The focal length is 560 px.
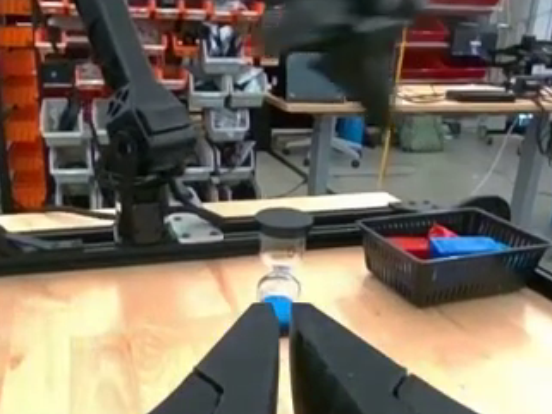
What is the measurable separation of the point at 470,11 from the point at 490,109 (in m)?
2.710

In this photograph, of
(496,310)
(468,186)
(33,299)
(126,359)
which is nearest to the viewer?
(126,359)

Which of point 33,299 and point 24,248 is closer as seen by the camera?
point 33,299

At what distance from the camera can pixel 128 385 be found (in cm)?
38.3

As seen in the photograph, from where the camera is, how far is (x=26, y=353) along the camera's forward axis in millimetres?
409

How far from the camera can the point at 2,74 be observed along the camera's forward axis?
216.9 cm

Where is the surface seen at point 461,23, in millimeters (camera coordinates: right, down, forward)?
(1508, -1509, 4796)

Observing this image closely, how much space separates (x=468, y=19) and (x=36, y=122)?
3.820 meters

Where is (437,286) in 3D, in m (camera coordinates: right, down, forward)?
(0.144, 0.072, 0.515)

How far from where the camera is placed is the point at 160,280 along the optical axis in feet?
1.775

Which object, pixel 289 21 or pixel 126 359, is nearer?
pixel 289 21

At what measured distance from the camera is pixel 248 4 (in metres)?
2.080

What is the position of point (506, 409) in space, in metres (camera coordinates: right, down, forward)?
(0.156, 0.139, 0.389)

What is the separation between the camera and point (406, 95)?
2.424 meters

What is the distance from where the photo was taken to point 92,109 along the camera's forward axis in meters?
2.127

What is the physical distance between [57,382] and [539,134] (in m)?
2.840

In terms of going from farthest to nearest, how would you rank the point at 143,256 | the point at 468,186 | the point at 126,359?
the point at 468,186, the point at 143,256, the point at 126,359

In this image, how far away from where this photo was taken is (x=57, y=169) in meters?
2.181

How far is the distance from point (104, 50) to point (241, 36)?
1639 mm

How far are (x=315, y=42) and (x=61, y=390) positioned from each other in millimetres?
293

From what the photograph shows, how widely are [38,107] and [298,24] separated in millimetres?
2092

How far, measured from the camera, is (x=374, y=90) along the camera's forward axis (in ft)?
1.393
